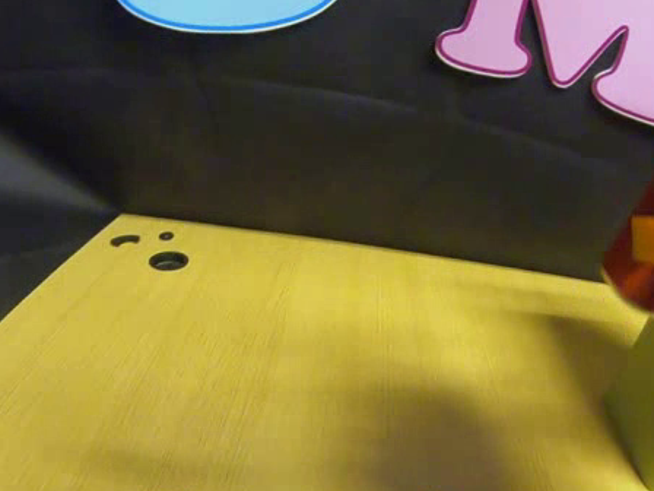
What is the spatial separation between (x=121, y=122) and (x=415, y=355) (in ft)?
1.56

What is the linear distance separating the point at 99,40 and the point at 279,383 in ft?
1.60

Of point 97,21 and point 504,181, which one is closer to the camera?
point 97,21

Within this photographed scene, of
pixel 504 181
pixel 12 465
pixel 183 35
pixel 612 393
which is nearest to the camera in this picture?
pixel 12 465

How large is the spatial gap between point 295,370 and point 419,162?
0.33 meters

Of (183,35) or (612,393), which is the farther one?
(183,35)

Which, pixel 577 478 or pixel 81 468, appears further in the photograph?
pixel 577 478

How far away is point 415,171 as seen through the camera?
576 mm

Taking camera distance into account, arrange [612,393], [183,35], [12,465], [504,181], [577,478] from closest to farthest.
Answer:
[12,465] → [577,478] → [612,393] → [183,35] → [504,181]

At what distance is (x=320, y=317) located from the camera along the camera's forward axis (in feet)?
1.67

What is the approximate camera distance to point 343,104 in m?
0.53

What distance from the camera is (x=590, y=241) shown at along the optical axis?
2.008ft

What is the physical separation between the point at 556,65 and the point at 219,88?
397mm

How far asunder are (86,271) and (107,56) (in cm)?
30.6

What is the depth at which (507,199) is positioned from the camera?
23.27 inches

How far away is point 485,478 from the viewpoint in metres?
0.32

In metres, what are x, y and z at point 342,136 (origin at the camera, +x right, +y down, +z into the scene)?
(0.019, -0.150, 0.554)

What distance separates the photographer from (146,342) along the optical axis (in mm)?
423

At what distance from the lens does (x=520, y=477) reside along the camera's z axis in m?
0.32

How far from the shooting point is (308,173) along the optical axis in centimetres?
58.9

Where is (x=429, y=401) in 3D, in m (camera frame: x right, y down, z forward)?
(0.098, 0.162, 0.404)

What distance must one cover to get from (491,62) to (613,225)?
1.045ft

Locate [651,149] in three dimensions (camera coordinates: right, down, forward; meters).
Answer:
(0.433, -0.159, 0.505)
